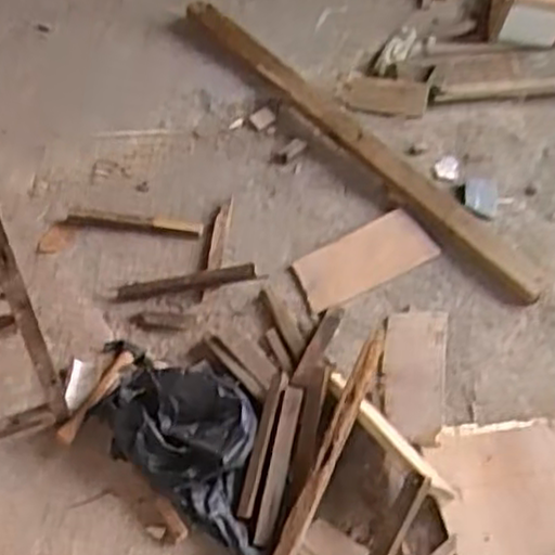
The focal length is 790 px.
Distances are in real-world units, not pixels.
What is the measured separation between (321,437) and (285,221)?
0.536 metres

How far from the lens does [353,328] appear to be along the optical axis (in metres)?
1.522

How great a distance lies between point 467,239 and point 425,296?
169 millimetres

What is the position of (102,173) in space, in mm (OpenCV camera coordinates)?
(-388, -222, 1765)

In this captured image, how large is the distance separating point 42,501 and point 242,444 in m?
0.349

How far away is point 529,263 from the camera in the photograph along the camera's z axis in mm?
1633

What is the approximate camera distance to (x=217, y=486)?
1.253 meters

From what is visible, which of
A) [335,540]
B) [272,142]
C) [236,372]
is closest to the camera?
[335,540]

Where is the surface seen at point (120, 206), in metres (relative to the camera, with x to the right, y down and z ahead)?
(-0.340, -0.148, 1.724)

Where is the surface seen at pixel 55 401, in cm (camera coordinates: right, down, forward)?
(-37.4, 20.9, 128.9)

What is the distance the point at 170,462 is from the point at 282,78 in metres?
1.020

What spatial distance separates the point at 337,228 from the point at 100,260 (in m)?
0.498

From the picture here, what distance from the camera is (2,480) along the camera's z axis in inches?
50.23

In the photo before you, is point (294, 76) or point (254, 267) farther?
point (294, 76)

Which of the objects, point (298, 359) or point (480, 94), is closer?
point (298, 359)

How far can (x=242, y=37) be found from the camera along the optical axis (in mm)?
1982

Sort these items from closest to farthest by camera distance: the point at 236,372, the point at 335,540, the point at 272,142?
the point at 335,540, the point at 236,372, the point at 272,142

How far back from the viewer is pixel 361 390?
4.278 feet

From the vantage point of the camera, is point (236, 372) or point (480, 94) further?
point (480, 94)

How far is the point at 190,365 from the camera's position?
146.1 cm

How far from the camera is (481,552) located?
1.212m

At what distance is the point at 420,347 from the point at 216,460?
1.540ft

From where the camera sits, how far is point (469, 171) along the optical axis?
5.900 ft
